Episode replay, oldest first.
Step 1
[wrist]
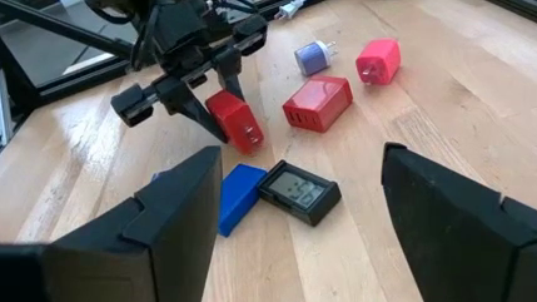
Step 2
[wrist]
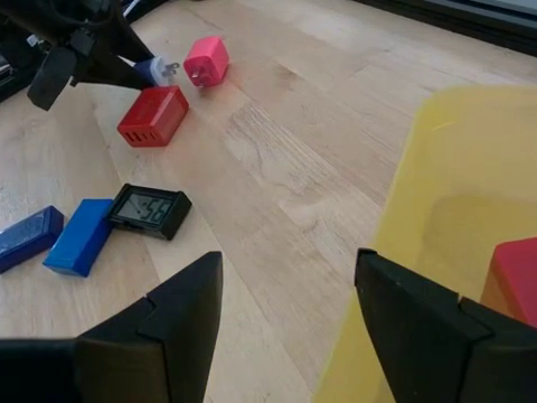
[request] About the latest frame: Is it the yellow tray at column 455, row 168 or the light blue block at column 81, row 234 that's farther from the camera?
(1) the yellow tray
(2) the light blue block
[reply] 2
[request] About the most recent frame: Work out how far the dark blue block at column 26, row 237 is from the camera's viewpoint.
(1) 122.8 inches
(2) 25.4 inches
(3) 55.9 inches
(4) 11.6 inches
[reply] 4
